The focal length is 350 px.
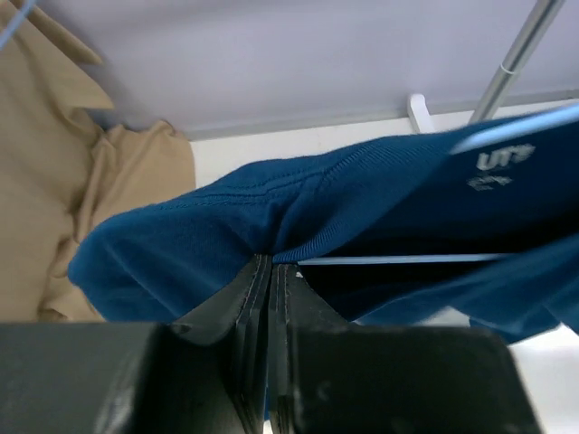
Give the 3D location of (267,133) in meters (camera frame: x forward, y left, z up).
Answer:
(0.678, 0.036, 0.171)

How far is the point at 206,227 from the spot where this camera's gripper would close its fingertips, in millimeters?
31

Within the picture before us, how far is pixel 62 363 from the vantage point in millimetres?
31

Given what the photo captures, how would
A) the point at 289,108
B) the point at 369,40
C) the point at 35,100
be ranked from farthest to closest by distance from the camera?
the point at 289,108, the point at 369,40, the point at 35,100

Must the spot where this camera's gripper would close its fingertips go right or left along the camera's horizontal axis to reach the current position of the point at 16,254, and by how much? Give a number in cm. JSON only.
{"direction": "left", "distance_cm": 34.1}

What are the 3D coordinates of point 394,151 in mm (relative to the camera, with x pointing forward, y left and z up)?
(130, -40, 26)

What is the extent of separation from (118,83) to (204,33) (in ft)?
0.57

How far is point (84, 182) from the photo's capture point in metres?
0.58

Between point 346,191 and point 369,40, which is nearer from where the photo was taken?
point 346,191

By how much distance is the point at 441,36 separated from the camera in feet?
1.85

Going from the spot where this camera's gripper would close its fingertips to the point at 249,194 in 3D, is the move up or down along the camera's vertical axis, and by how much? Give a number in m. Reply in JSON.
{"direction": "up", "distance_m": 0.028}

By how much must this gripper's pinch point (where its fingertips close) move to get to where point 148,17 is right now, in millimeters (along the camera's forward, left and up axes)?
(334, 184, 300)

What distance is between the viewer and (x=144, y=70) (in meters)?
0.56

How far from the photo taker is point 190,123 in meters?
0.68

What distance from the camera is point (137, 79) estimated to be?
572 millimetres

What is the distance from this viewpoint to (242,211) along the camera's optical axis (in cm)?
13.9

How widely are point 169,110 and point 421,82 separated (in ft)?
1.53

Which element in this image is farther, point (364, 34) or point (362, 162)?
point (364, 34)

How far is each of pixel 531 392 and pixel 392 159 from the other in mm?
108

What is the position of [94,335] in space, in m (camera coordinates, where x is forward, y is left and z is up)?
(0.033, 0.018, -0.011)

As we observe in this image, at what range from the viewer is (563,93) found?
709 mm

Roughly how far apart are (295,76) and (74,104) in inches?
13.61

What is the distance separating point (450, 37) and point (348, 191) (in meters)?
0.58

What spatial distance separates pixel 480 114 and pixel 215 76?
40.5 centimetres

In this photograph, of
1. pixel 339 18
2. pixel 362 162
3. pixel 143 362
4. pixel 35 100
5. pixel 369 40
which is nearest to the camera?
pixel 143 362

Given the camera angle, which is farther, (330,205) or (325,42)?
(325,42)

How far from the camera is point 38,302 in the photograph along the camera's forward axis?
501 millimetres
